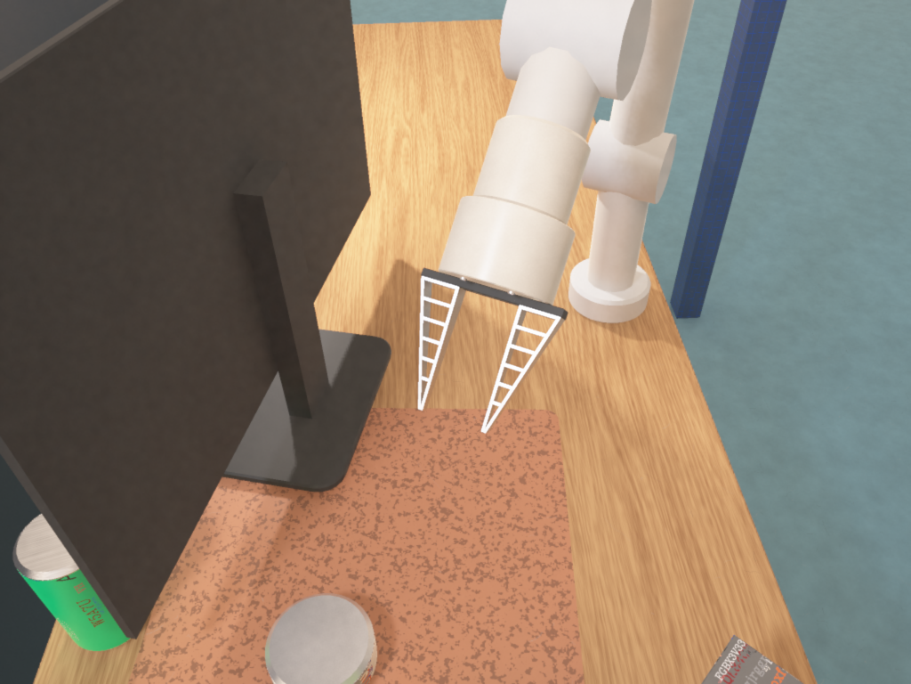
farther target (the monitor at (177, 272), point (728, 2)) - point (728, 2)
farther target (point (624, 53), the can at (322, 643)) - the can at (322, 643)
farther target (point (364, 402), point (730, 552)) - point (364, 402)
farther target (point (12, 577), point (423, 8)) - point (423, 8)
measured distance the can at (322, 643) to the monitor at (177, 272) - 30.4 centimeters
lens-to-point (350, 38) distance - 82.9 centimeters
